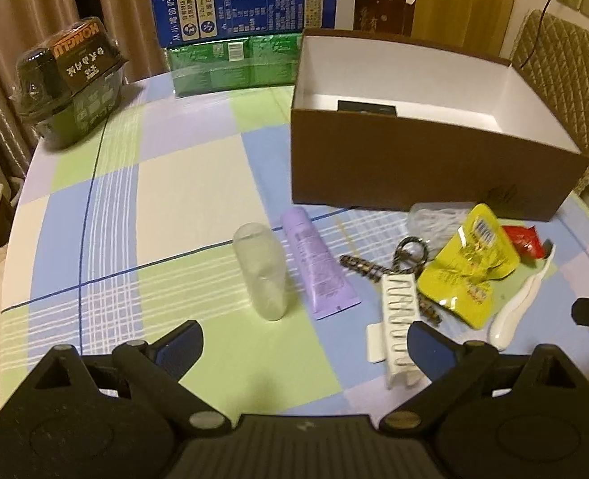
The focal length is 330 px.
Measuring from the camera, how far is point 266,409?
0.24 m

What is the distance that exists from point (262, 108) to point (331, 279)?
318mm

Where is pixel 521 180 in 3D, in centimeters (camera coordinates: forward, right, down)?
(30.3, 25.0, -6.6)

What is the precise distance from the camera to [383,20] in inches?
20.27

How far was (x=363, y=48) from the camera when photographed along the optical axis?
435mm

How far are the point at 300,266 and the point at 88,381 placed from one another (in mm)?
249

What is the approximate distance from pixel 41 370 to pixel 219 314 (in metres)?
0.23

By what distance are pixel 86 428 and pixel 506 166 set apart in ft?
1.23

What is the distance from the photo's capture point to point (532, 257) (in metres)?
0.32

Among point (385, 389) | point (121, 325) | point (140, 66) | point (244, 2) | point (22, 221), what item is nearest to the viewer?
point (385, 389)

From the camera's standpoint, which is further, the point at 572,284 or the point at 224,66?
the point at 224,66

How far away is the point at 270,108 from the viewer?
489 mm

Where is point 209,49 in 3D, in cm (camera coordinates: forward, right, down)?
(45.7, -13.8, -30.1)

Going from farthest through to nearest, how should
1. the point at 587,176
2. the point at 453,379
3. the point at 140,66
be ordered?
the point at 140,66
the point at 587,176
the point at 453,379

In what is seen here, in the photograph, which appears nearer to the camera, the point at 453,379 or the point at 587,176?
the point at 453,379

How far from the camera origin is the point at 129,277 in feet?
1.03

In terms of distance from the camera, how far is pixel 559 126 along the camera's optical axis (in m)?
0.31

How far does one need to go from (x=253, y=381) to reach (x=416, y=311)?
0.466 ft

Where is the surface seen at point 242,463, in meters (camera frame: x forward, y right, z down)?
(0.048, -0.009, 0.038)

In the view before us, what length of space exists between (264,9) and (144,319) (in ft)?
1.50

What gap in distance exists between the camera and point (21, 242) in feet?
1.10

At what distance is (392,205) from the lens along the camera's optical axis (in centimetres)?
35.7

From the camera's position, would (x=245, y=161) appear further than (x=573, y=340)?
Yes
